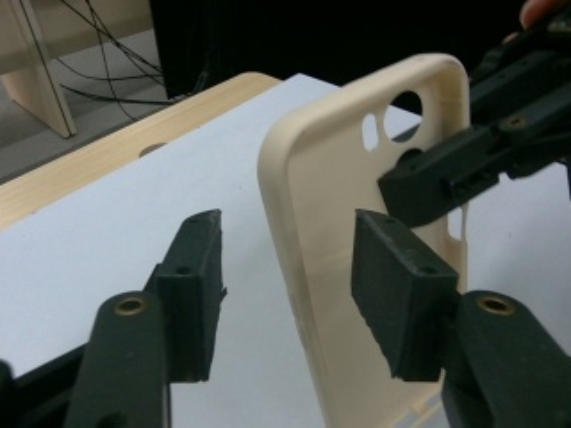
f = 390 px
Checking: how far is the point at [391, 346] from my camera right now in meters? The point at [391, 346] sits about 0.077m away.
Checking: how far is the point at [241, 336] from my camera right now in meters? The point at [241, 336] sits about 0.264m away.
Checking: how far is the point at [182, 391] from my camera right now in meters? The point at [182, 391] sits about 0.233m away.
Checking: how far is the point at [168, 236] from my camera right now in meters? The point at [168, 236] sits about 0.326m away.
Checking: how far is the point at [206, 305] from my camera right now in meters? The point at [206, 305] sits about 0.076m away.
